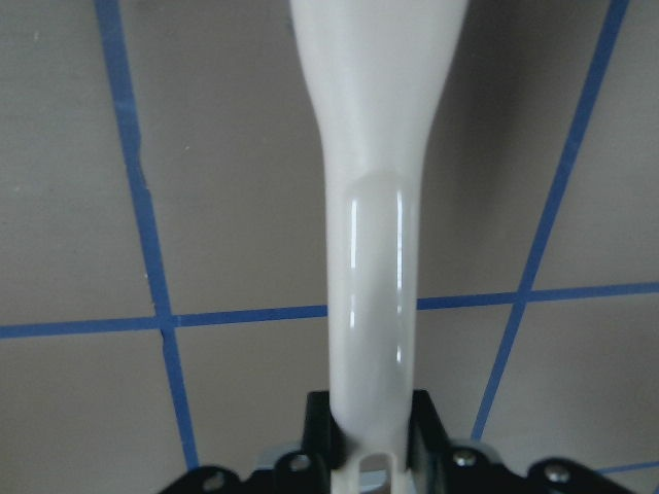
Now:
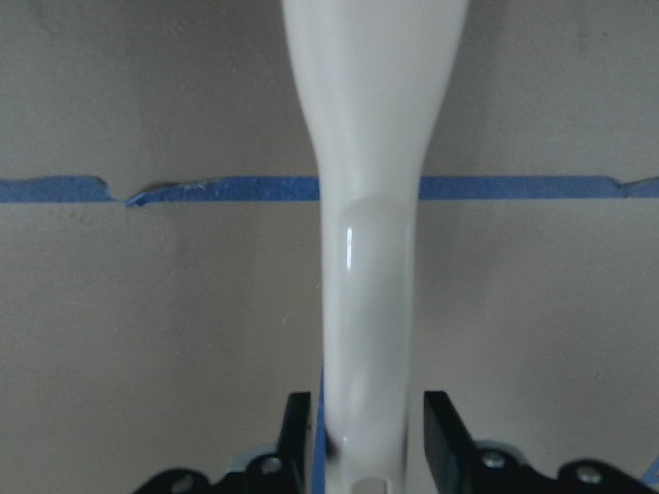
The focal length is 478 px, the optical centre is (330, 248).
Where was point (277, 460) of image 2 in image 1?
on the gripper
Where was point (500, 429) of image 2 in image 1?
out of view
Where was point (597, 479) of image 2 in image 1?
on the gripper
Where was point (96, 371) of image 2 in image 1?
hidden
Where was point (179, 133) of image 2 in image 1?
out of view
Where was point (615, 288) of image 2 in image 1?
out of view
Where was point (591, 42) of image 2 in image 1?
out of view
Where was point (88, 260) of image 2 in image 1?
out of view
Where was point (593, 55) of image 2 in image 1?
out of view
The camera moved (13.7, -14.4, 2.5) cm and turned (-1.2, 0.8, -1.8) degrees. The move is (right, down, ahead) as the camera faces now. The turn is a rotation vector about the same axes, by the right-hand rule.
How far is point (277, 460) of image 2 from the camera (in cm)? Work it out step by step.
In image 1: it moves with the camera, so can't triangulate
Depth ≈ 11.2 cm
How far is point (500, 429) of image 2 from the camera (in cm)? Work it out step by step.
In image 1: out of view, so can't triangulate
Depth ≈ 27.7 cm
